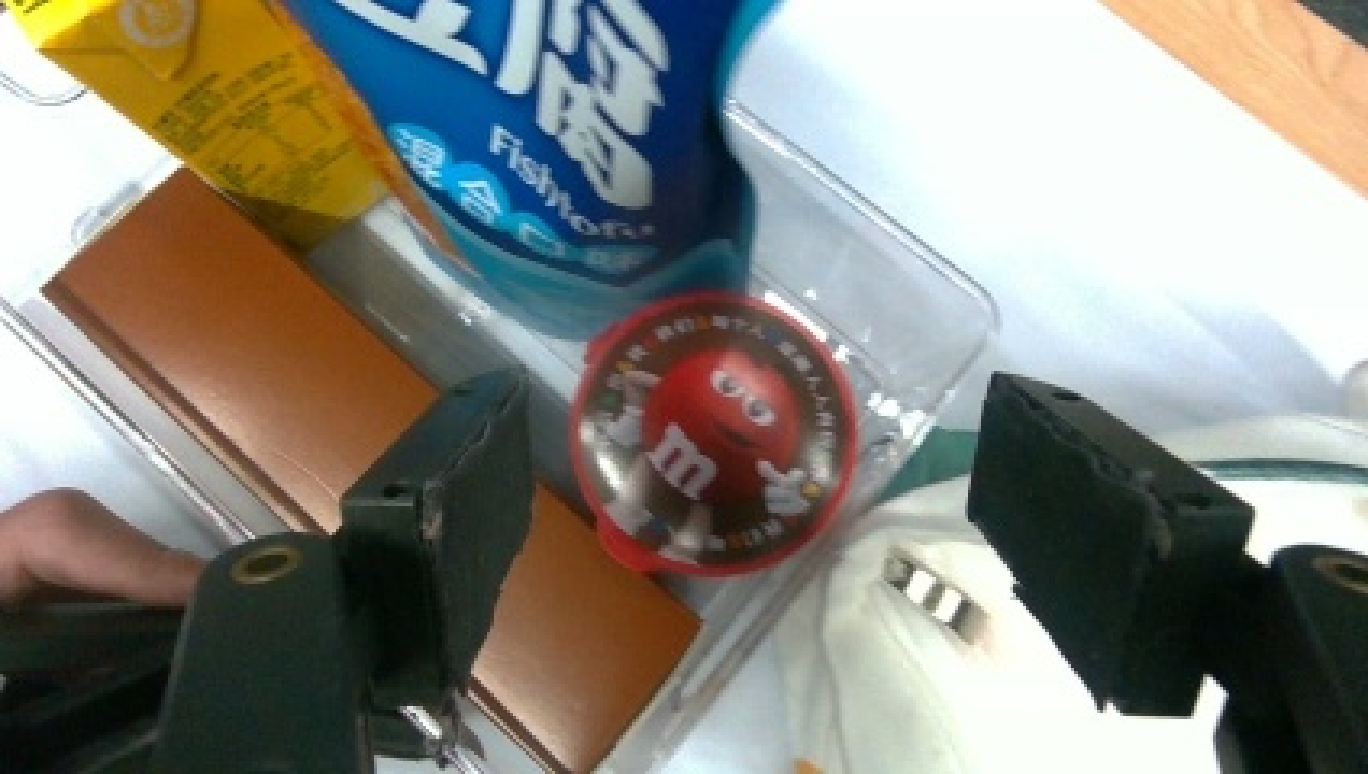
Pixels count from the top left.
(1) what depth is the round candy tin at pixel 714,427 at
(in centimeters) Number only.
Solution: 15
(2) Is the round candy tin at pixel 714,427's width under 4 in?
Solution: Yes
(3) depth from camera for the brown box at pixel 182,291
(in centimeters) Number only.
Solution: 18
